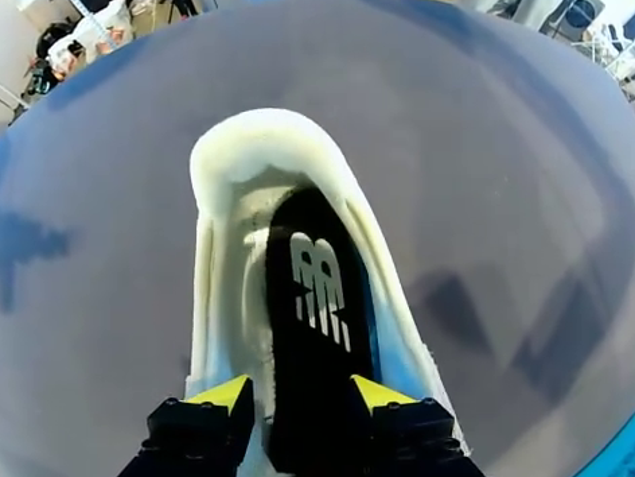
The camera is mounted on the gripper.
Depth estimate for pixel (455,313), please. About 17.9 cm.
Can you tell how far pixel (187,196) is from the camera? About 19.3 cm.
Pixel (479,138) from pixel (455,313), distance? About 15.1 cm.
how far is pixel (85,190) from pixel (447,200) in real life About 30.6 cm.
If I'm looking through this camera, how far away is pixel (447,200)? About 19.6 cm.
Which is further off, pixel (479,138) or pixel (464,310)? Pixel (479,138).
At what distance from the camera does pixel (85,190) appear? About 19.4 cm.
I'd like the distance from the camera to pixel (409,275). About 18.4 cm.
